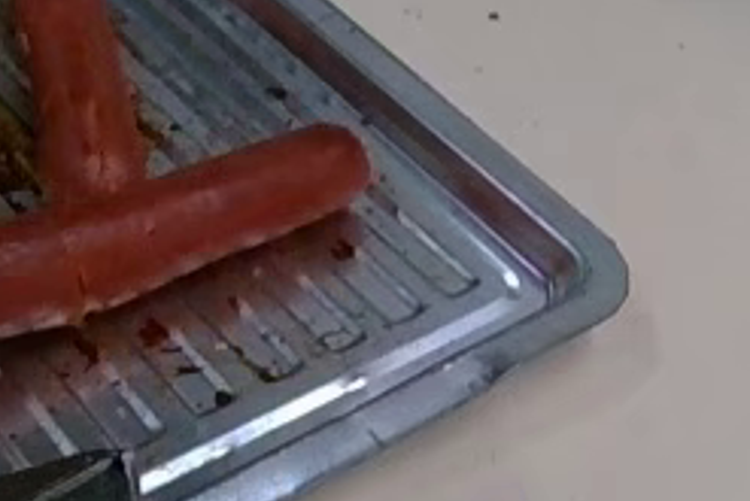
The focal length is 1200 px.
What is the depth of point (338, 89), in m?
0.257
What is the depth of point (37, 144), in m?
0.214
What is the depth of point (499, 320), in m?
0.220
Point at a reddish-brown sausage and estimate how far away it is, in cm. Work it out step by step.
Location: (28, 271)
Endpoints: (85, 202), (113, 304)
Size in pixels = √((113 - 85)² + (304 - 202)²) = 106 px
Physical size ≈ 1.7 cm
Depth = focal length · physical size / size in pixels = 1200 · 1.7 / 106 = 19.2 cm
